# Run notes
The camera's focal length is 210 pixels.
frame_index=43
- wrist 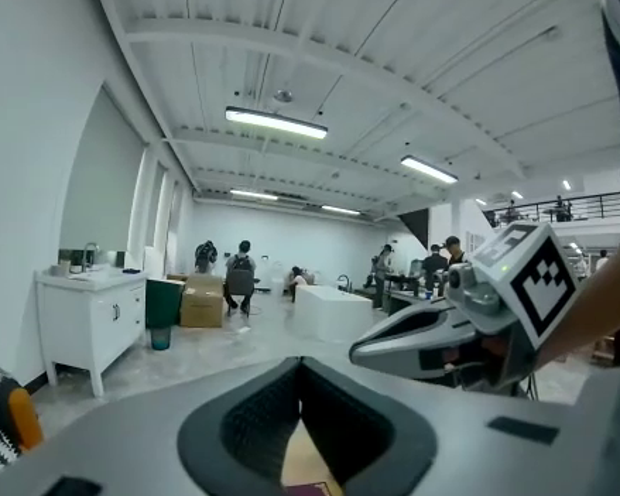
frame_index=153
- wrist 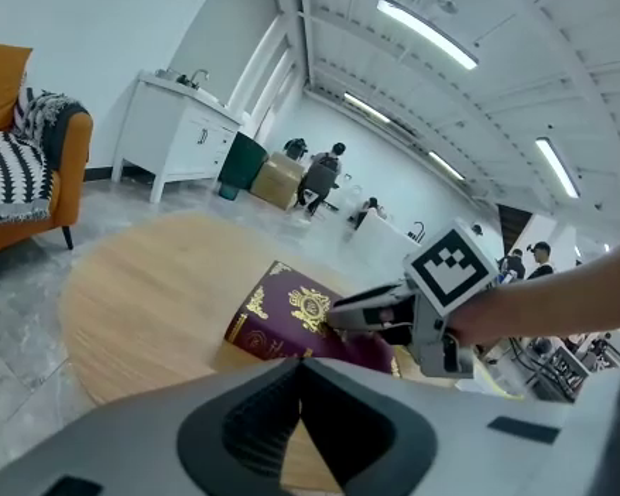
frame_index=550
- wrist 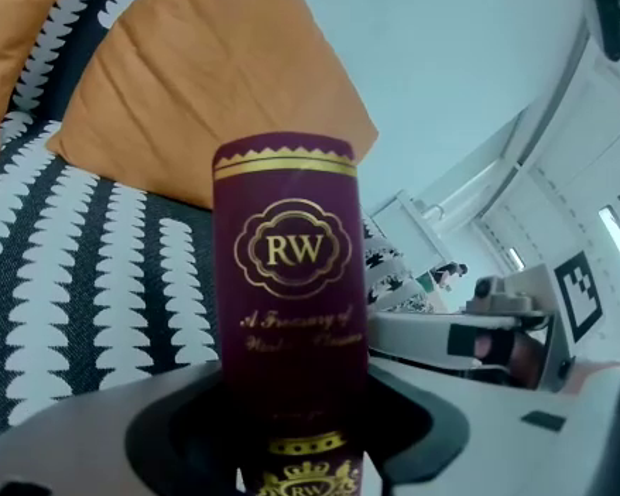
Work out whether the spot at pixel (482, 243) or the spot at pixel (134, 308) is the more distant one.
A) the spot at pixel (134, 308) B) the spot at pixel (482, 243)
B

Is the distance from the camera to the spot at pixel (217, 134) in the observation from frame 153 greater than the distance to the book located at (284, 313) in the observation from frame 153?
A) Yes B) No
A

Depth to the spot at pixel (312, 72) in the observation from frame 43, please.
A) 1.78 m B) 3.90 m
A

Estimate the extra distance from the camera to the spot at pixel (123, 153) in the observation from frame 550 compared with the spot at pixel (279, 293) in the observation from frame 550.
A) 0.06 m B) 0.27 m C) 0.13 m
C

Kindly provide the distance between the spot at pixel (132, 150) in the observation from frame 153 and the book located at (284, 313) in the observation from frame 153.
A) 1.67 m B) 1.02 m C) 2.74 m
A

